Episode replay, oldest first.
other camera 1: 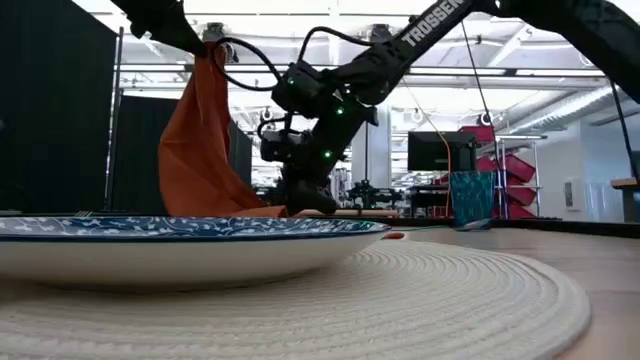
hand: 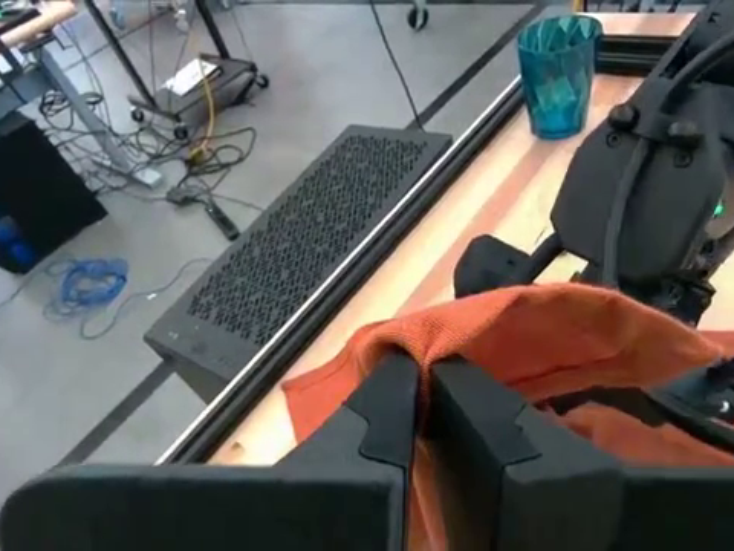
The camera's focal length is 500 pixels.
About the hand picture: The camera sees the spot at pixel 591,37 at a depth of 0.5 meters.
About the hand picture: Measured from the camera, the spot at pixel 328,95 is 2.5 meters away.
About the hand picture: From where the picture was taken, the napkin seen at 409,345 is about 0.1 meters away.
